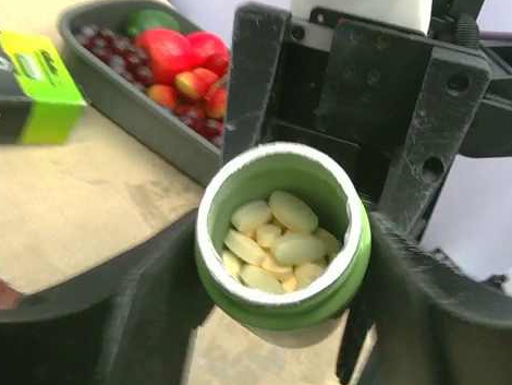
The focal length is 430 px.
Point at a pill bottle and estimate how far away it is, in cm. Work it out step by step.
Pixel: (293, 321)
Endpoints: (235, 319), (328, 157)
Span in the image = √((328 - 235)² + (319 - 157)²) = 187 px
True span ≈ 4.7 cm
Depth = focal length × true span / span in the image = 430 × 4.7 / 187 = 10.8 cm
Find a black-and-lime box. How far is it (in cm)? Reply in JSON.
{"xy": [16, 95], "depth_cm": 34.3}
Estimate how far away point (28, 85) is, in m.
0.36
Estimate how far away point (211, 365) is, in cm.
34.1
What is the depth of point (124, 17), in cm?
57.0
